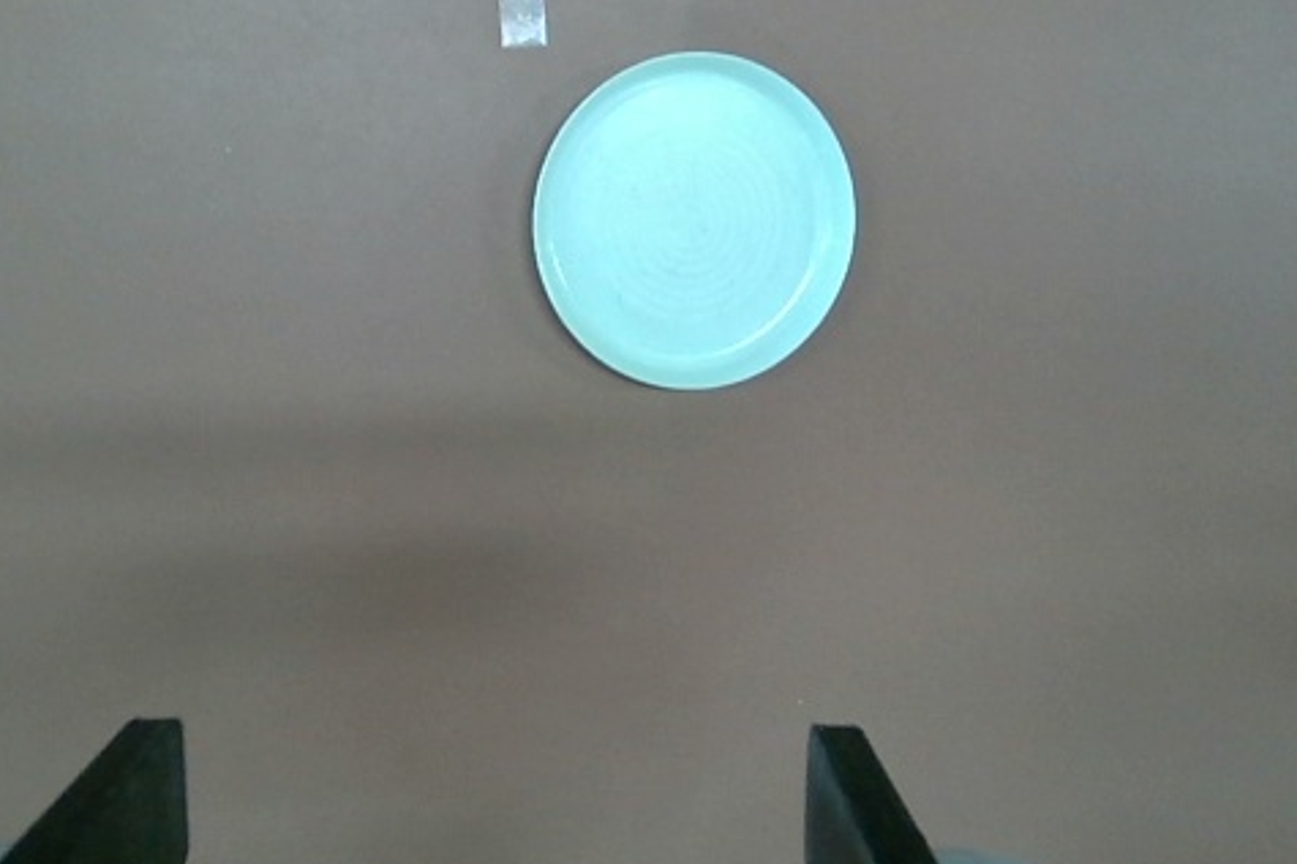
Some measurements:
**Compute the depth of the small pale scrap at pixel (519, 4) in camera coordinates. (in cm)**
55.9

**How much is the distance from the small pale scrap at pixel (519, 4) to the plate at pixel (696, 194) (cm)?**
14.1

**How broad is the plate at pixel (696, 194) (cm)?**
18.5

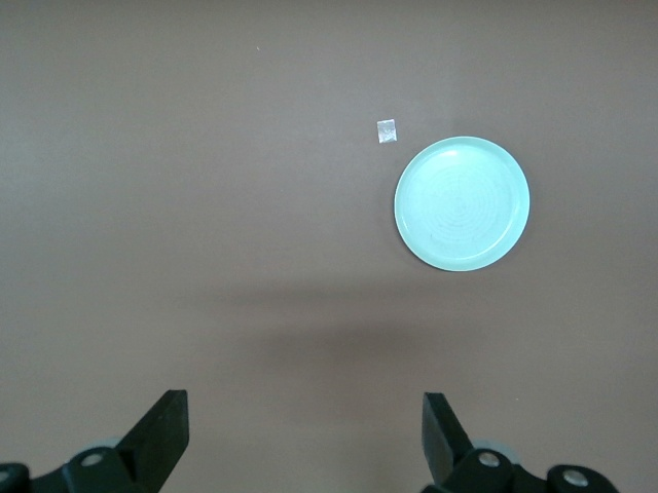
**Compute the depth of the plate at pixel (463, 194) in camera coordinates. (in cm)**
55.6

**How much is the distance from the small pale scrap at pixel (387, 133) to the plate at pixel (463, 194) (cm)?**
13.7

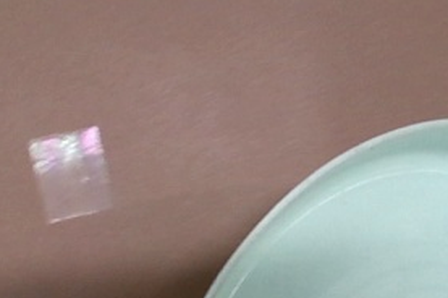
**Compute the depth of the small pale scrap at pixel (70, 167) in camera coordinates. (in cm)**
21.3

